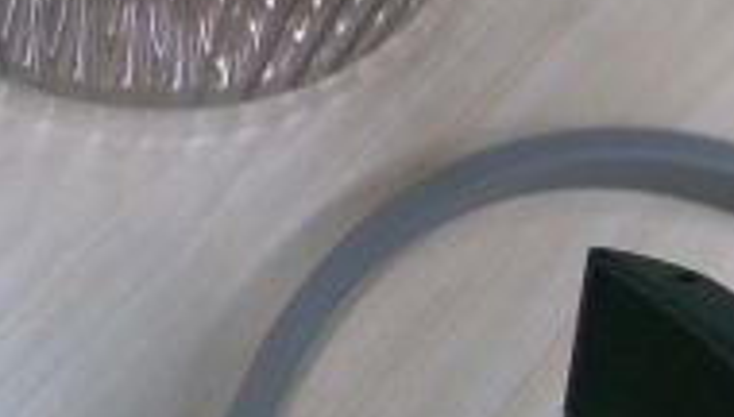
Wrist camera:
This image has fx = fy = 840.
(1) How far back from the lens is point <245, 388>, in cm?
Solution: About 16.4 centimetres.
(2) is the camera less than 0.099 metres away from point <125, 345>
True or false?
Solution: False.
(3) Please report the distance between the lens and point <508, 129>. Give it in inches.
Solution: About 8.4 inches.
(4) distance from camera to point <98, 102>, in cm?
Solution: About 17.4 centimetres.
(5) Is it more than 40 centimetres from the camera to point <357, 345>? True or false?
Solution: False.
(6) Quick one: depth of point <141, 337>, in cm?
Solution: About 16.3 centimetres.
